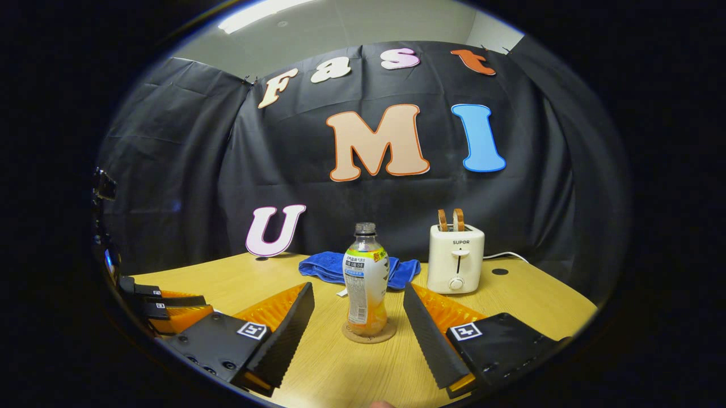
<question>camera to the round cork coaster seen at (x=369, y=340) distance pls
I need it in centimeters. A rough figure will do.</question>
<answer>around 23 cm</answer>
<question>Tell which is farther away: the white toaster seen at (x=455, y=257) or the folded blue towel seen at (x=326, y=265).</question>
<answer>the folded blue towel</answer>
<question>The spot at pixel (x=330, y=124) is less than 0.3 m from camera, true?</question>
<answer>no</answer>
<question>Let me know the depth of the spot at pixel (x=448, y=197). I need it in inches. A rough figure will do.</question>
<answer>around 24 in</answer>
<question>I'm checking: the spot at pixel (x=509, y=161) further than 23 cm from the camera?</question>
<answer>yes</answer>
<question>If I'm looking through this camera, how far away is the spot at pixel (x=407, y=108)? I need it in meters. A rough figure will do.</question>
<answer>around 0.59 m</answer>
